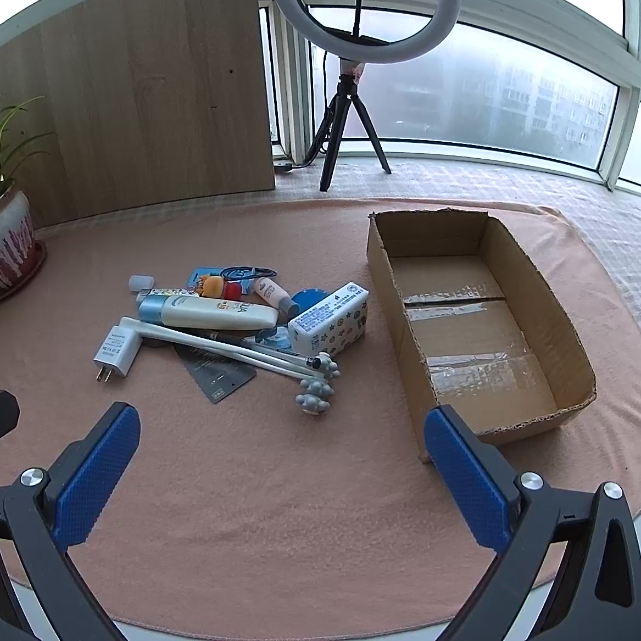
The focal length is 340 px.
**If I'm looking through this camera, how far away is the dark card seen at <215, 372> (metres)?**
Approx. 0.316 metres.

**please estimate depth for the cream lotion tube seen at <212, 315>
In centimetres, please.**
Approx. 32.8 centimetres.

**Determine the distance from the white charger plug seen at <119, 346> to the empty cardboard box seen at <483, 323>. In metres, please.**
Approx. 0.384 metres.

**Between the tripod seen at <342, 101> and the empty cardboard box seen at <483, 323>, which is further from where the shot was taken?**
The tripod.

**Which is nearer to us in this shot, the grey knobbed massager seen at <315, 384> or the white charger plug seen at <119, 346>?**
The grey knobbed massager.

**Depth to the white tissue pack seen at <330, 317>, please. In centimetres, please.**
Approx. 28.1 centimetres.

